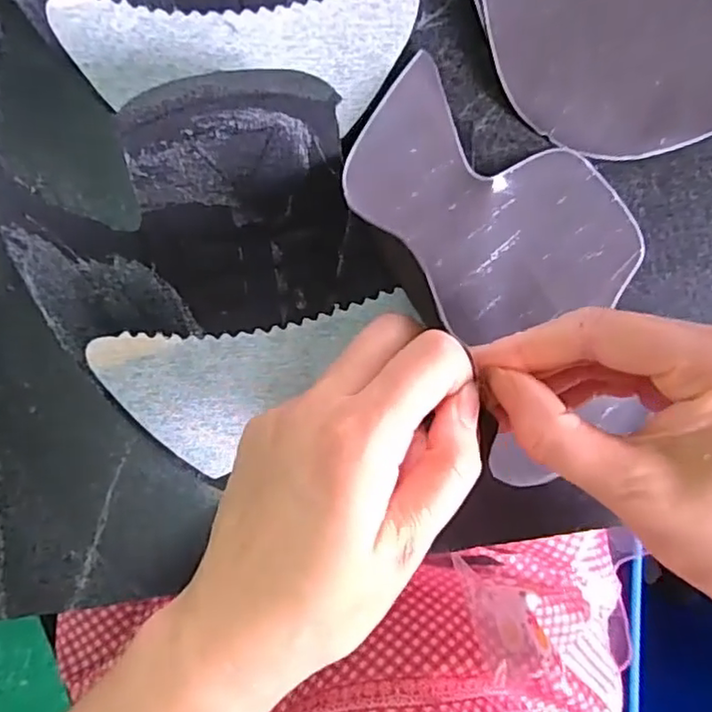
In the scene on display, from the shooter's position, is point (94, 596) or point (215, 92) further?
point (94, 596)

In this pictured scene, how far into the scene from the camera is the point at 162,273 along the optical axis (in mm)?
273

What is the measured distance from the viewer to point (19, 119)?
0.27m

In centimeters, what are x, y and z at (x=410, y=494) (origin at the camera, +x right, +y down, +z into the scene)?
(1.7, 4.3, 19.8)

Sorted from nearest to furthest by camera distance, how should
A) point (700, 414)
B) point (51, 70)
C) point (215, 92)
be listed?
point (700, 414) < point (215, 92) < point (51, 70)

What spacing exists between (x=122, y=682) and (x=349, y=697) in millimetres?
157

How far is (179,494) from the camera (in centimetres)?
28.5

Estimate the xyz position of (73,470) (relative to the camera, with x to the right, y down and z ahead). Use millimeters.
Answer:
(-124, 50, 281)

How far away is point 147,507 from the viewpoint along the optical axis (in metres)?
0.28

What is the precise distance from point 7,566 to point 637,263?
0.31m

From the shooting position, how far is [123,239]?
0.27 meters

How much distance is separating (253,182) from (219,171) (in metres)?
0.01

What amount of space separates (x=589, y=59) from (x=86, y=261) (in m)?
0.24

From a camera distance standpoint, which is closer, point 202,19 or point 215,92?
point 215,92

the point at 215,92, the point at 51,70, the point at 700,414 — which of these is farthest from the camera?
the point at 51,70

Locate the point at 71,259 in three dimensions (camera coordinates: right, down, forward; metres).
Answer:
(-0.119, -0.040, 0.268)

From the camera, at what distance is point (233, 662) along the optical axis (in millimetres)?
189

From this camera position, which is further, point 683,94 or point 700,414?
point 683,94

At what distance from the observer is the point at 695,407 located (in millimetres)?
187

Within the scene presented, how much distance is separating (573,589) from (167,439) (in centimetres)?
28.6

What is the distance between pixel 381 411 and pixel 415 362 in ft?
0.07

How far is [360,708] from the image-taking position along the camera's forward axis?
32.2 centimetres

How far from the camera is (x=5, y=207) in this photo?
0.844 feet
